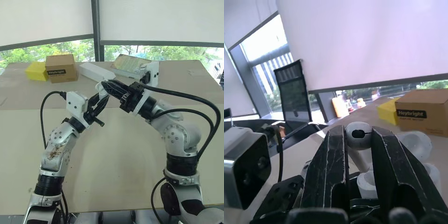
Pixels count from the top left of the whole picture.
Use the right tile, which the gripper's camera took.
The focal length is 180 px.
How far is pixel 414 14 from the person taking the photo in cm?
71.0

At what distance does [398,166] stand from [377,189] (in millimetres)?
19

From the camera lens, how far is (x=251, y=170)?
13.1cm

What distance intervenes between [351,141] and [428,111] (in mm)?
407

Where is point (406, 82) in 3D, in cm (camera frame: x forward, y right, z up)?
(84.9, 33.6, 14.1)

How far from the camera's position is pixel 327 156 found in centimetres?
6.8

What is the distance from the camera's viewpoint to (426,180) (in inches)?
2.30

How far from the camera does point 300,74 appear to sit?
129.8cm

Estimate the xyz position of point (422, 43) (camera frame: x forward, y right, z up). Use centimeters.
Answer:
(73.0, 36.0, 28.3)

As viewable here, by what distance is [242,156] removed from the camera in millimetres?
121

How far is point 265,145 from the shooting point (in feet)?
0.49

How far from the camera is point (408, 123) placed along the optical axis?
0.49m

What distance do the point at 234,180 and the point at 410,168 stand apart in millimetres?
105

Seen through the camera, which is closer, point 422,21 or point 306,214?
point 306,214

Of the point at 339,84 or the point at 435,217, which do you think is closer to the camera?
the point at 435,217

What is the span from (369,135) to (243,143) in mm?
91
